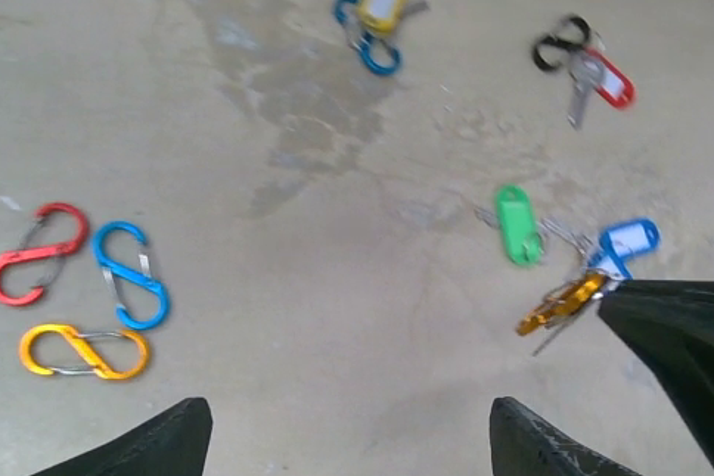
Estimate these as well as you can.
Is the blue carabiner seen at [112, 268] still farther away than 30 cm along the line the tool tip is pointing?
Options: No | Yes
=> No
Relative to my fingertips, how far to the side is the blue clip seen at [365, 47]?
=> right by 0.1 cm
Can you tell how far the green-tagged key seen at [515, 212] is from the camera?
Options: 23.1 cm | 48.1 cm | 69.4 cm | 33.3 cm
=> 33.3 cm
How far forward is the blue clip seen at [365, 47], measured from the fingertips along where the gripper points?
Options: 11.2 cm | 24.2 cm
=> 24.2 cm
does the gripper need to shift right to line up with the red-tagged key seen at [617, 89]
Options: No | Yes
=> Yes
